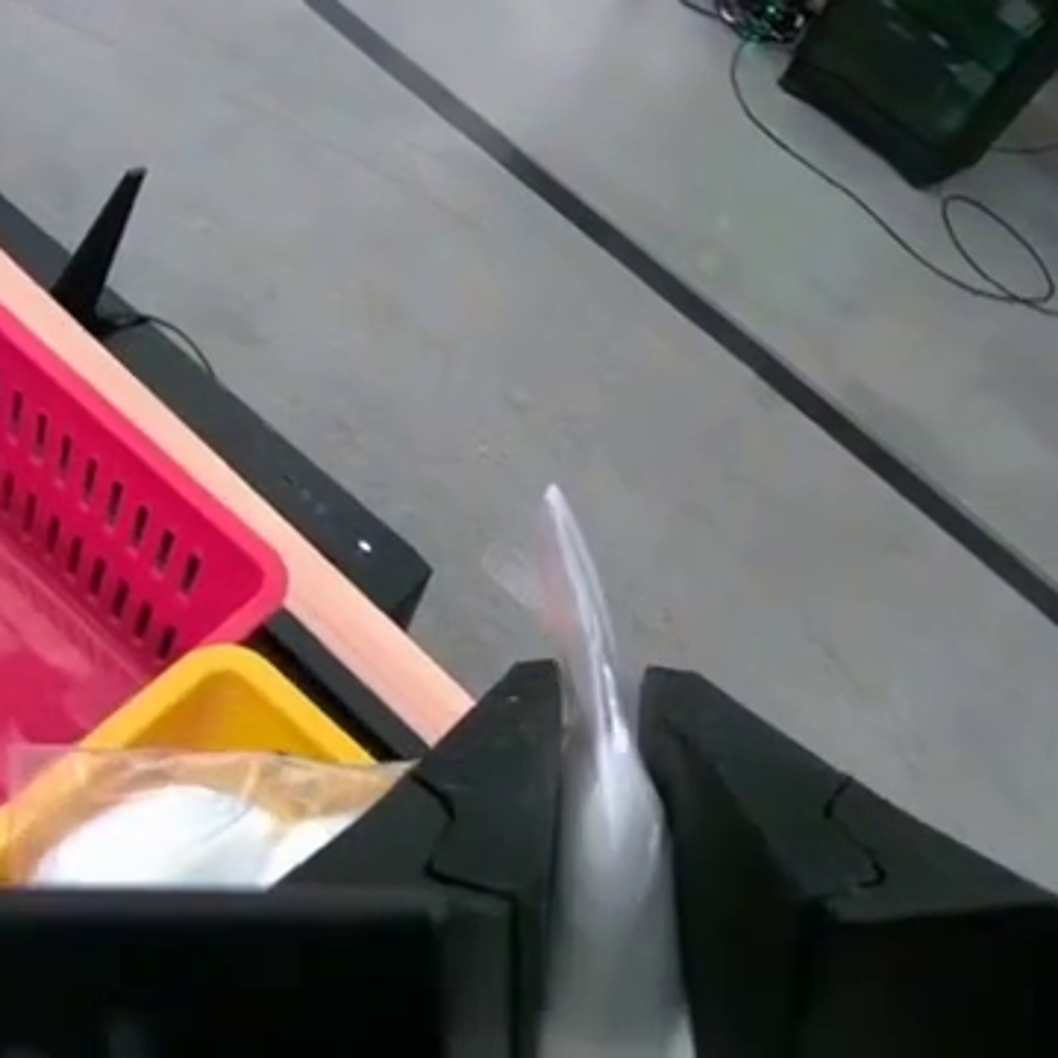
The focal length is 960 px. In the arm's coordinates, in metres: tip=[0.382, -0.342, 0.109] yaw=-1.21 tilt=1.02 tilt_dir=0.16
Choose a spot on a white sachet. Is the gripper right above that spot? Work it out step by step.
White sachet: at (580, 706)
Spot straight below the gripper: (383, 933)
Gap right in the picture ≈ -0.007 m (measured in the arm's xy plane; from this camera angle, the point appears right of the landing spot)
Gap up in the picture ≈ -0.006 m (measured in the arm's xy plane; from this camera angle, the point appears above the landing spot)
Picture right, in the arm's axes = (cos(yaw), sin(yaw)) = (cos(-1.21), sin(-1.21)) = (0.353, -0.936)
Picture up, in the arm's axes = (-sin(yaw), cos(yaw)) = (0.936, 0.353)
Move = gap right × picture right + gap up × picture up = -0.007 × (0.353, -0.936) + (-0.006) × (0.936, 0.353) = (-0.008, 0.004) m
Goal = tip + move = (0.382, -0.342) + (-0.008, 0.004) = (0.374, -0.338) m
Distance to move = √((-0.008)² + 0.004²) = 0.009 m
Lined up (within 0.02 m)? 0.009 < 0.02, so yes
